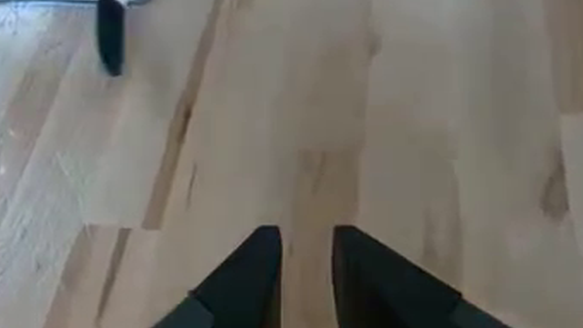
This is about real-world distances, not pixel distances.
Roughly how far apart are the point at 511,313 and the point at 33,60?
0.990ft

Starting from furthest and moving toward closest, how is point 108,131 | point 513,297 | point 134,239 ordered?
1. point 108,131
2. point 134,239
3. point 513,297

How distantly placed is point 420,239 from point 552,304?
0.055 metres

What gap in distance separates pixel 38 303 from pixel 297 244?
12.4 cm

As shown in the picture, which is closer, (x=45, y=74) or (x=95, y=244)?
(x=95, y=244)

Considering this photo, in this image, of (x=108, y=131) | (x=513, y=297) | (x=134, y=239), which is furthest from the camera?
(x=108, y=131)

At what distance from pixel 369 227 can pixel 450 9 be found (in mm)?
140

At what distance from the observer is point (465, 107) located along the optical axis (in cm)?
27.5

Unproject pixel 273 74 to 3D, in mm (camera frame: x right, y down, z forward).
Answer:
(-10, -49, 304)

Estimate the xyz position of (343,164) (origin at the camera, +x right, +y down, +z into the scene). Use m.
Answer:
(0.025, 0.000, 0.268)

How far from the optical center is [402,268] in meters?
0.087

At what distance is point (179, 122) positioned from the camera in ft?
0.972

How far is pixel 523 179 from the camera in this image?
0.824 feet

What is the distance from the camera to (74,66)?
1.090ft

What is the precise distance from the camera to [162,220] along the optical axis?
0.266m

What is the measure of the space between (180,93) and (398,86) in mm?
118

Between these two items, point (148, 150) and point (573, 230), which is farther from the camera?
point (148, 150)

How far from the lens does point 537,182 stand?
0.817 ft

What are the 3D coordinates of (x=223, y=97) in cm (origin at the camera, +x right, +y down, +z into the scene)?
(-3.7, -3.6, 30.1)

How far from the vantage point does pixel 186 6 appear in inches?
13.61

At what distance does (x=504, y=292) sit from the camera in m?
0.226

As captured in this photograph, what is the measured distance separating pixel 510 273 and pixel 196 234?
0.137 meters
